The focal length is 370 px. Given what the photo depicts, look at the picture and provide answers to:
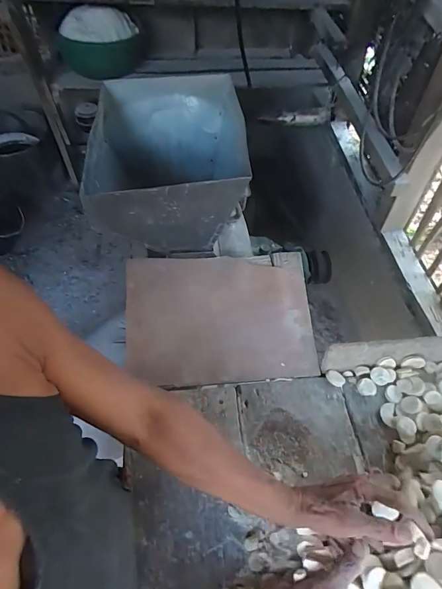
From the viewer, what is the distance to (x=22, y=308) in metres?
0.267

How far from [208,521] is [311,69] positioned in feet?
6.850

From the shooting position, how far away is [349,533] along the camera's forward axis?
40.1 centimetres

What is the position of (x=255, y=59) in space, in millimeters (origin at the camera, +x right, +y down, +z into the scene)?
(203, -1378, 2150)

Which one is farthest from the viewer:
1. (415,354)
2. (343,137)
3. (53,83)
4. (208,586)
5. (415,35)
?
(53,83)

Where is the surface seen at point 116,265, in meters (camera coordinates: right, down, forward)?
(-0.542, -0.153, 1.911)

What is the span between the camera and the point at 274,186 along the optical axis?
1882 millimetres

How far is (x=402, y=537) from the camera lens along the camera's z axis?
38.3 centimetres

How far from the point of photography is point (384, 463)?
1.753 ft

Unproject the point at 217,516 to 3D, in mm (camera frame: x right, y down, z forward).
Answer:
(-5, 293, 484)

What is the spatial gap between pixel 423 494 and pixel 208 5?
1.926 metres

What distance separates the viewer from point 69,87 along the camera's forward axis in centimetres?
179.4

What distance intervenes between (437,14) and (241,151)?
714 mm

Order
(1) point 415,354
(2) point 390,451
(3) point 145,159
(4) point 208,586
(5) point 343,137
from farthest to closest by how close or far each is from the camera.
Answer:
(5) point 343,137, (3) point 145,159, (1) point 415,354, (2) point 390,451, (4) point 208,586

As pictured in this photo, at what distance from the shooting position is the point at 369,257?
162.8 cm

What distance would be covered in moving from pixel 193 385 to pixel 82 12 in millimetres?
1843

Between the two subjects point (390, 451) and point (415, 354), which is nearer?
point (390, 451)

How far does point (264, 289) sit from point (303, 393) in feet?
0.605

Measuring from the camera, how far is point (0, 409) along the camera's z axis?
0.231 metres

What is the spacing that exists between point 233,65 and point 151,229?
184.9cm

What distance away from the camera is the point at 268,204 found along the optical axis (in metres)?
1.974

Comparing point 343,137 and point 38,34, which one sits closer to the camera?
point 343,137

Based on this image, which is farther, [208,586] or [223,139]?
[223,139]
